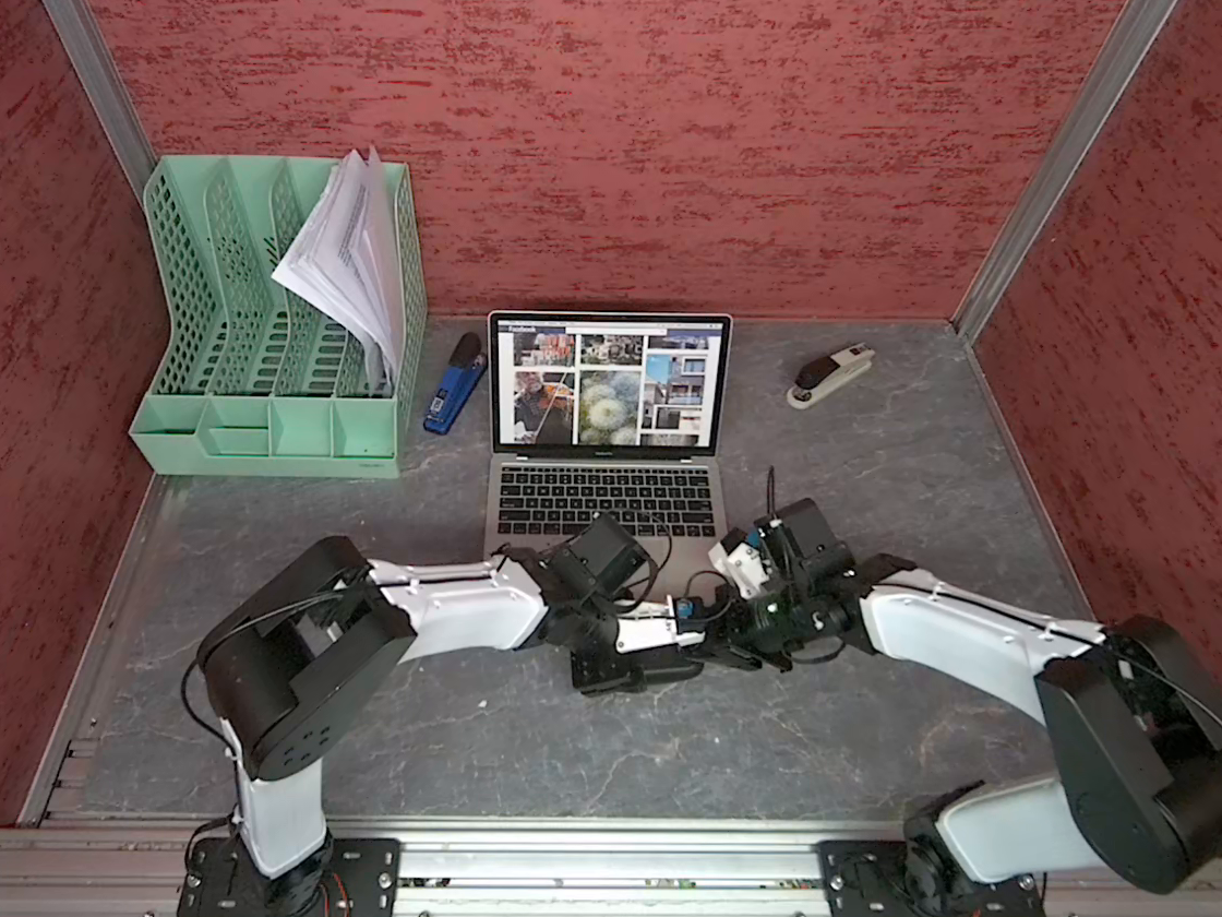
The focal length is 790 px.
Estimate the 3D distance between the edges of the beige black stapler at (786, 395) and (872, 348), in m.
0.152
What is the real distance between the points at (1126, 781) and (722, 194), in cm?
81.9
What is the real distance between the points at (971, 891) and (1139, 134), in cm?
82.9
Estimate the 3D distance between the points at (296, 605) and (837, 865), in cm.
59.8
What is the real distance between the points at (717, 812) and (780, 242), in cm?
75.6
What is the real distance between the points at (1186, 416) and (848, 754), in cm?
51.2
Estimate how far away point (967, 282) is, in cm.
121.2
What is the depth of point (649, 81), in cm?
96.1
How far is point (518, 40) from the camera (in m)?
0.920
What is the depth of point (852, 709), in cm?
86.9
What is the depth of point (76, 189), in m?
0.932
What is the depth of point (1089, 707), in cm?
45.1
